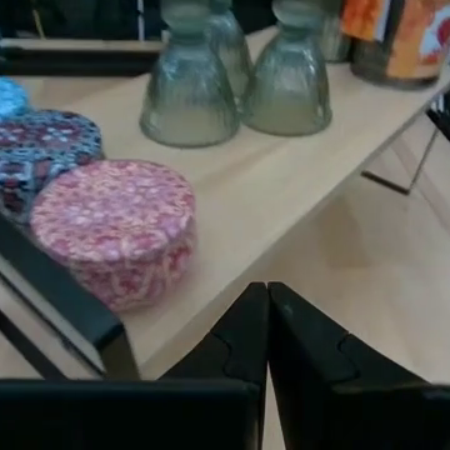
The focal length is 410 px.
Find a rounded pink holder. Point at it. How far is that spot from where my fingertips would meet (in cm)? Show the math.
Where the fingertips would meet: at (263, 299), depth ≈ 11.0 cm
Rounded pink holder: at (113, 216), depth ≈ 14.9 cm
Forward = object depth - fingertip depth = 14.9 - 11.0 = 3.9 cm
Right of the fingertips ≈ -5.2 cm
Down from the fingertips ≈ -2.3 cm
Distance = sqrt(forward^2 + right^2 + down^2) = sqrt(3.9^2 + (-5.2)^2 + (-2.3)^2) = 6.9 cm
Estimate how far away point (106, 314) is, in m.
0.123
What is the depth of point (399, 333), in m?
0.331
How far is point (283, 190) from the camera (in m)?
0.227
